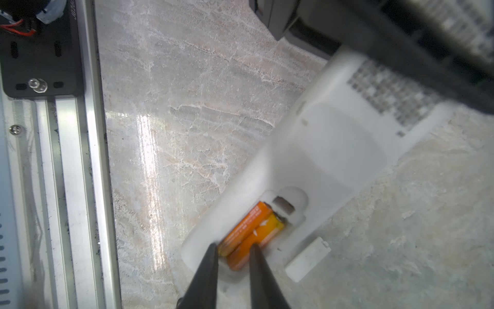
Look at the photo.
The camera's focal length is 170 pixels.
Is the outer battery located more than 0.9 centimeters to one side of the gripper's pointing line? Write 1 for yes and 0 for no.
1
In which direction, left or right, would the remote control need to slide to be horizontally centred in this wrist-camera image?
left
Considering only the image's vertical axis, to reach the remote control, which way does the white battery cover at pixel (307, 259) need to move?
up
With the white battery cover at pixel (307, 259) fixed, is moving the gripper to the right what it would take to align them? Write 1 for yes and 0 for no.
1
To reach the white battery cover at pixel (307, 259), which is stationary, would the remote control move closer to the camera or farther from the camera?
farther
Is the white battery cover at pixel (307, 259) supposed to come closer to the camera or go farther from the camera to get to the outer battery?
closer
